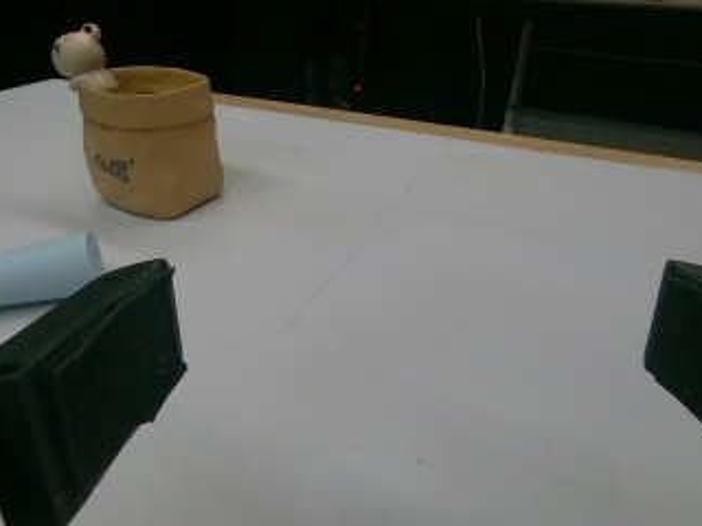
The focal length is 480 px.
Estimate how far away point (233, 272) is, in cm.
25.2
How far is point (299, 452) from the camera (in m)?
0.165
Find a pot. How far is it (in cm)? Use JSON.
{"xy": [148, 141], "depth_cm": 27.1}
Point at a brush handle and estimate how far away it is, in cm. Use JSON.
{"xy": [7, 275], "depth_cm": 21.4}
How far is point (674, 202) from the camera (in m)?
0.345
